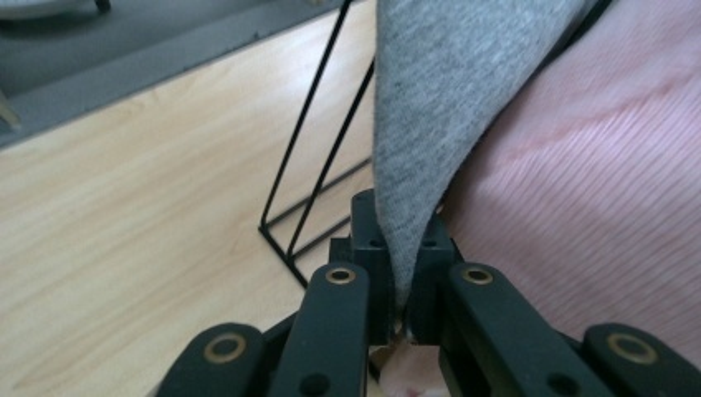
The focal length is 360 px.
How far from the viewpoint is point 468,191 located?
0.266 feet

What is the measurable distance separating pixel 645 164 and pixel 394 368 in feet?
0.441

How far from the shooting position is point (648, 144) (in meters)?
0.073

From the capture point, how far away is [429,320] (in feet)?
0.252

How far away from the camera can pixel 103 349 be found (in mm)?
197

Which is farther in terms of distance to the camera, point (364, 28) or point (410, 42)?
point (364, 28)

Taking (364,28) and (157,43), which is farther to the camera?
(157,43)

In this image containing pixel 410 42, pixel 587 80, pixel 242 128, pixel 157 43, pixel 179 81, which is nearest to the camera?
pixel 410 42

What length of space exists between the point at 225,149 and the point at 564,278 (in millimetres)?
254

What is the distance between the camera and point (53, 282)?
217 mm

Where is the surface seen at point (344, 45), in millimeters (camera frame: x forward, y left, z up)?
(369, 6, 158)

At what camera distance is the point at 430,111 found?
6.7cm

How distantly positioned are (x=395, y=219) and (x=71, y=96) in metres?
1.424

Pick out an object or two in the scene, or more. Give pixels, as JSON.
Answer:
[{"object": "wire stand", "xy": [319, 181]}]

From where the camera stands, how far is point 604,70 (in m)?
0.085

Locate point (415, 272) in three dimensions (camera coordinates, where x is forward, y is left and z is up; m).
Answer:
(0.077, -0.014, -0.016)

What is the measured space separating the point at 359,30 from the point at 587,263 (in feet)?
1.195

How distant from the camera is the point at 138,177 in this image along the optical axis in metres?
0.263
